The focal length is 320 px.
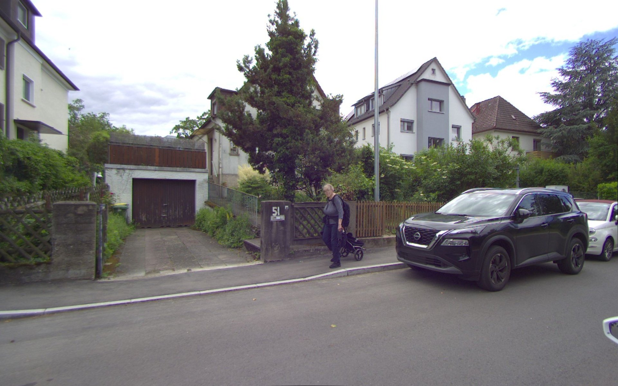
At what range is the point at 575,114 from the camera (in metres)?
31.0

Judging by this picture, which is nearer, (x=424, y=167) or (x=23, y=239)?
(x=23, y=239)

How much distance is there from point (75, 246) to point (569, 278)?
28.7ft

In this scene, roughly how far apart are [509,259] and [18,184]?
43.8 ft

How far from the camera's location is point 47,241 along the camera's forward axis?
5.04m

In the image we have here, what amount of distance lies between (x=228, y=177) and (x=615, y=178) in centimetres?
2441

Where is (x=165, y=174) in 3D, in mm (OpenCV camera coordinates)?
(-6143, -841, 13325)

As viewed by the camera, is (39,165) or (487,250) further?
(39,165)

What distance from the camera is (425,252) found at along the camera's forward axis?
5.33 m

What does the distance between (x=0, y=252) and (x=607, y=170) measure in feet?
96.6

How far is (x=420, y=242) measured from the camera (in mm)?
5527

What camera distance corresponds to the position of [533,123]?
35972 mm

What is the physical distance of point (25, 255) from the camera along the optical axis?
192 inches

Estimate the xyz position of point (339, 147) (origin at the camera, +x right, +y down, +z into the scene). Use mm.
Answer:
(947, -1589, 10873)

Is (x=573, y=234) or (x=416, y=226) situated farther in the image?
(x=573, y=234)

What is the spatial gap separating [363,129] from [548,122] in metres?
23.1

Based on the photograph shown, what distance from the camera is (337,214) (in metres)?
6.29

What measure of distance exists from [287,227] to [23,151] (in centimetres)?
956

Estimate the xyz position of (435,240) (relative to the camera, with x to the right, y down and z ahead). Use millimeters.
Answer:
(2009, 699, 5127)

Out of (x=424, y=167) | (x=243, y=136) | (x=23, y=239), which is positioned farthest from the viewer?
(x=424, y=167)

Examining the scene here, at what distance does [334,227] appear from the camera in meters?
6.35

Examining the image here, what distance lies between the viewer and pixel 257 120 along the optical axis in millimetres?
9723

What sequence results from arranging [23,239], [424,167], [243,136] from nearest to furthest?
[23,239] < [243,136] < [424,167]
